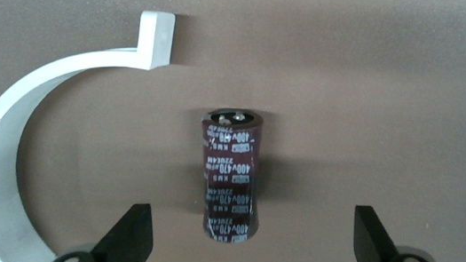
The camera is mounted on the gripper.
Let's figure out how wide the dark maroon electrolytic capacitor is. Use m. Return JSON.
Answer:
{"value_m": 0.024}
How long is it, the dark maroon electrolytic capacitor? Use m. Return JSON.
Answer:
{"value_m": 0.067}
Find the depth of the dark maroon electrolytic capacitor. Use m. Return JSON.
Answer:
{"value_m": 0.162}
